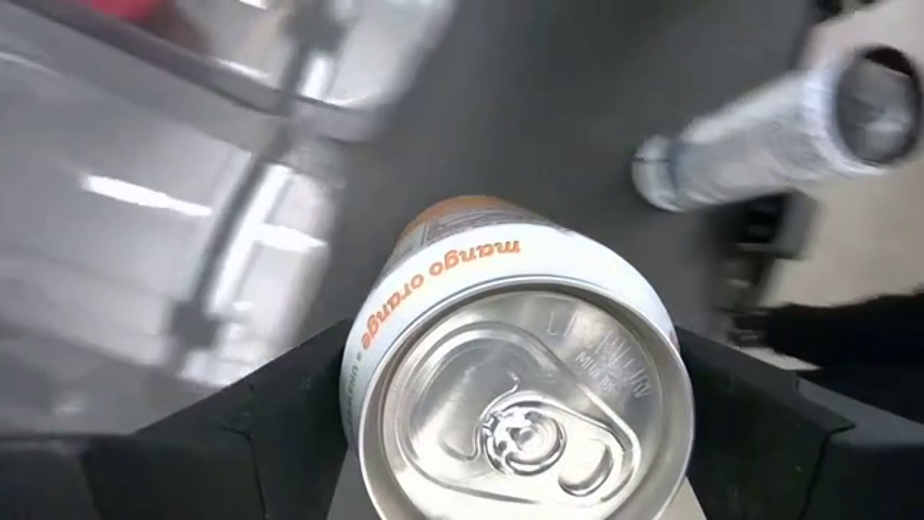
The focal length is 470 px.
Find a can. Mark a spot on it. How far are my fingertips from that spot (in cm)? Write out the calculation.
Where the fingertips would meet: pixel (509, 346), depth ≈ 11.0 cm
Can: pixel (517, 395), depth ≈ 7.9 cm
Ahead = object depth − fingertip depth = 7.9 − 11.0 = -3.1 cm
Right of the fingertips ≈ -0.1 cm
Down from the fingertips ≈ 0.3 cm
Distance = √(ahead² + right² + down²) = √((-3.1)² + (-0.1)² + 0.3²) = 3.1 cm
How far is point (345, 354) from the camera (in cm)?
8.3
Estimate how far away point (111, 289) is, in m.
0.29
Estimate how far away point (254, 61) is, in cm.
30.4
